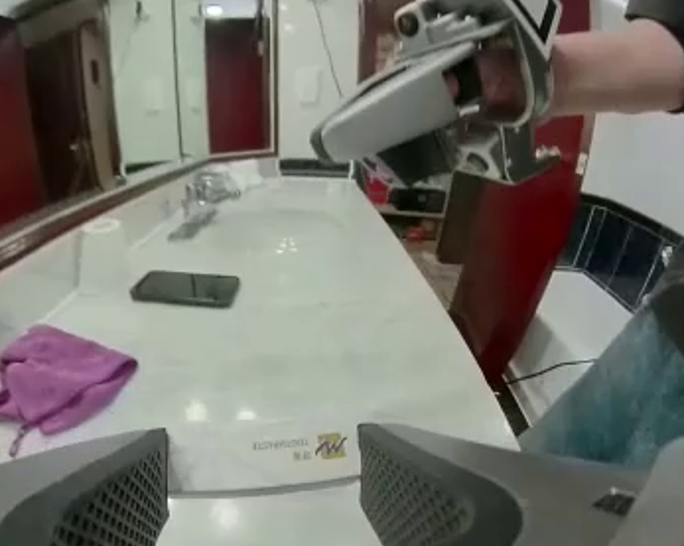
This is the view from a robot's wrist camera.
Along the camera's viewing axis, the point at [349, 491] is 206 millimetres out.
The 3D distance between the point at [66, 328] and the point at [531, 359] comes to 1471 millimetres.
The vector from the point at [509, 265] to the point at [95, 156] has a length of 3058 millimetres.
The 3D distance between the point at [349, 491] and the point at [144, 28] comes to 1772 millimetres.
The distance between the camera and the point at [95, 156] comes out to 1933 millimetres.
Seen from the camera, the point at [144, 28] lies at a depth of 958 millimetres.
